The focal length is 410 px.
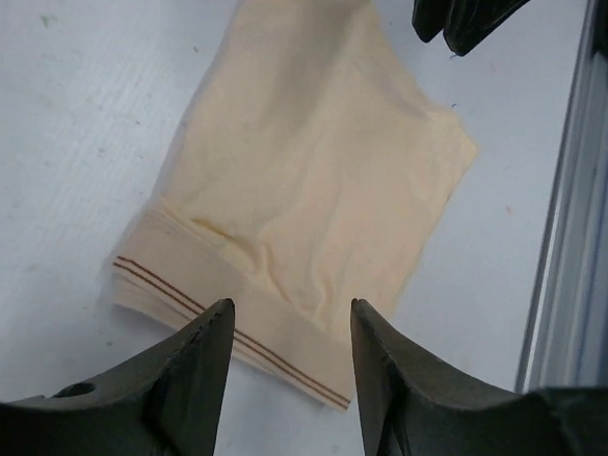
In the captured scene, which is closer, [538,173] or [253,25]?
[253,25]

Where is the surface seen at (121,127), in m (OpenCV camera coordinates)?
(-0.090, -0.050, 0.203)

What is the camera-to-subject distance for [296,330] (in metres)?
0.233

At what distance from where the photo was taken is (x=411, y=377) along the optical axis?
78mm

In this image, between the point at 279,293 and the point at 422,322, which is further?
the point at 422,322

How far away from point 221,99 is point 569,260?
33.6 cm

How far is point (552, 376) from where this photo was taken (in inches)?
13.16

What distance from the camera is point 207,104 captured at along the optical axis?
8.79 inches

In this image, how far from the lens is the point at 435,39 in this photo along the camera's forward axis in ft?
1.028

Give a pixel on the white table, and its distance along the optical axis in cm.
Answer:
(60,142), 19.0 cm

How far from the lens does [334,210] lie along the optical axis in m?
0.254

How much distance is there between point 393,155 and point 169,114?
0.147 metres

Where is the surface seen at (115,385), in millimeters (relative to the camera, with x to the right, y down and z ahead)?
(-35, 29, 75)

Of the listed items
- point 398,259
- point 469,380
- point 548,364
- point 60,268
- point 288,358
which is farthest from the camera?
point 548,364

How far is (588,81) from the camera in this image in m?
0.409

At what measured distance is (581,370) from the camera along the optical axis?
35.2 centimetres

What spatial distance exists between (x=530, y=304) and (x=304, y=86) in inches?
10.24

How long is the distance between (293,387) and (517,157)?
272 mm
